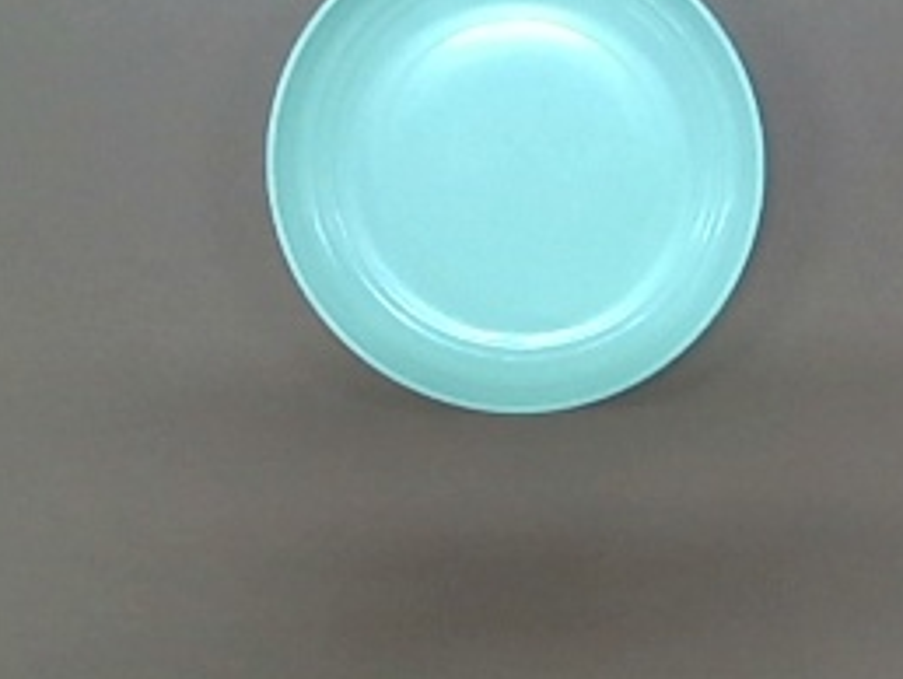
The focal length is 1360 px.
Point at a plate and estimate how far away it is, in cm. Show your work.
Location: (516, 124)
Endpoints: (267, 164), (761, 164)
Size in the image = 761 − 267 = 494 px
Physical size ≈ 19.7 cm
Depth = focal length × physical size / size in the image = 1360 × 19.7 / 494 = 54.2 cm
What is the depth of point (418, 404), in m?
0.583
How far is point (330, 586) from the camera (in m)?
0.599
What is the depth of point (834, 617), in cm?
60.4
